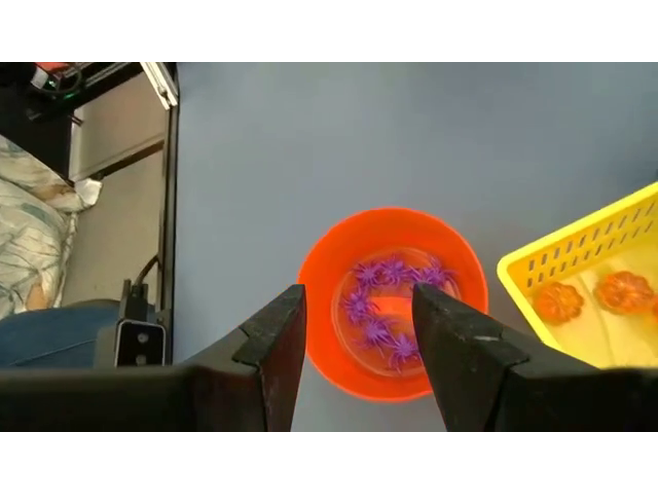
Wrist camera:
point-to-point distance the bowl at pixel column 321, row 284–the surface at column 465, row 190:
5.1 in
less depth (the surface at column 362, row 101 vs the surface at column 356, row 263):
the surface at column 356, row 263
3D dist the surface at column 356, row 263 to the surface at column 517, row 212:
4.7 in
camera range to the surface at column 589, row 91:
9.6 in
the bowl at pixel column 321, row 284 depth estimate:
9.6 in
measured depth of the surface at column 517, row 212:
9.1 in
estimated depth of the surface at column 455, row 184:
10.1 in
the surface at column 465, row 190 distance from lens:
9.9 in
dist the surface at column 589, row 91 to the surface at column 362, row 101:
7.1 in
